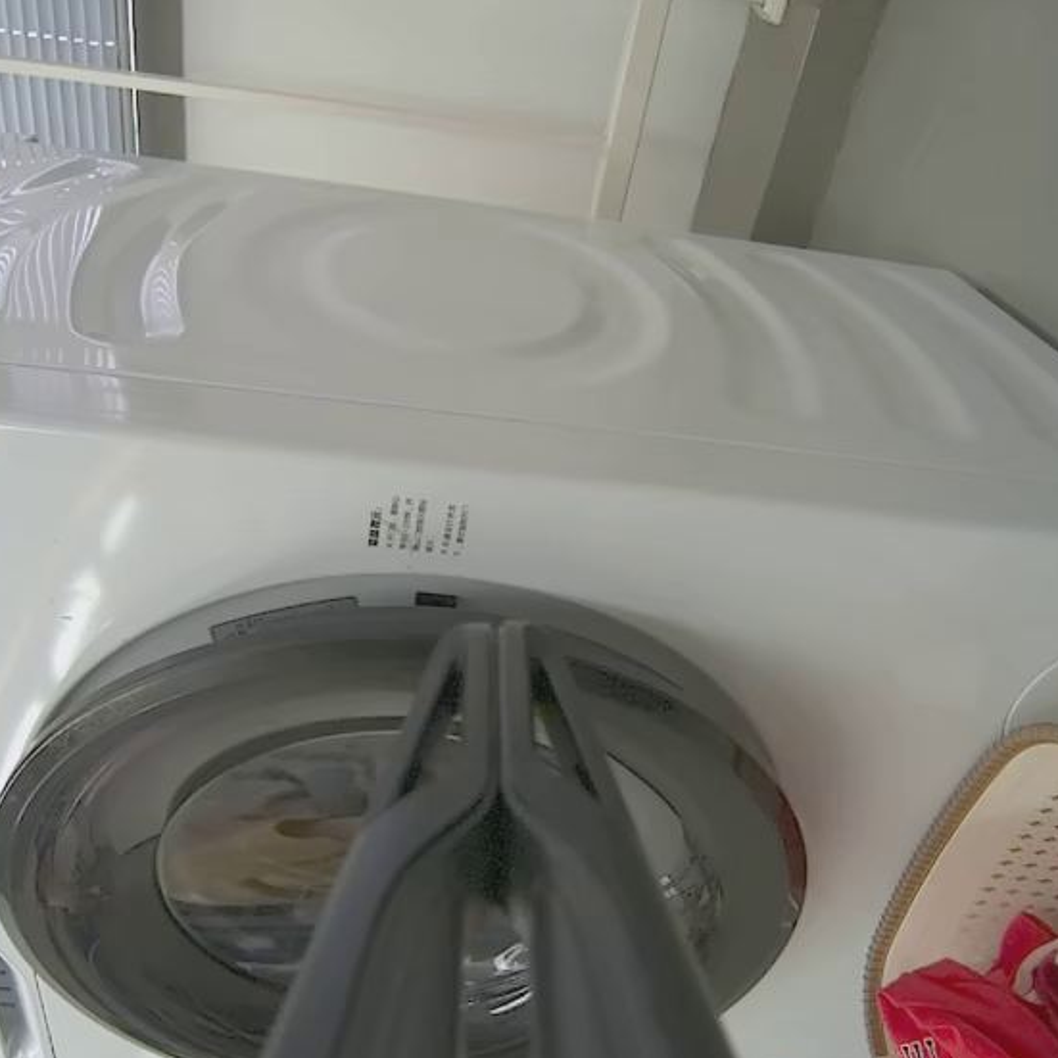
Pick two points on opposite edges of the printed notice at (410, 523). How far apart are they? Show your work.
Actual size ~ 5.0 cm
Edge pixels: (367, 519), (468, 530)
Apparent size = sqrt((468 - 367)**2 + (530 - 519)**2) = 102 px
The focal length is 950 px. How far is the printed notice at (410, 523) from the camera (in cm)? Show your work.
Depth = focal length * actual size / apparent size = 950 * 5.0 / 102 = 46.6 cm
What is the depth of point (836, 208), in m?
1.104
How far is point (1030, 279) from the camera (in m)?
0.748
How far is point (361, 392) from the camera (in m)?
0.499
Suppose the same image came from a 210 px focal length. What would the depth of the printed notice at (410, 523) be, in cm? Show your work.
Depth = focal length * actual size / apparent size = 210 * 5.0 / 102 = 10.3 cm
